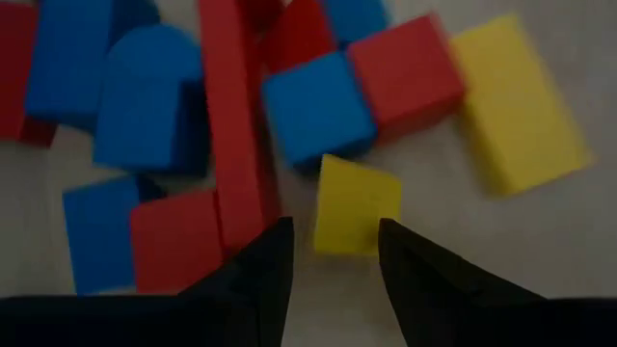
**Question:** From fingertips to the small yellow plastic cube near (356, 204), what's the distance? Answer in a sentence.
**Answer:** The separation between the fingertips and the small yellow plastic cube near (356, 204) measures 1 centimetre.

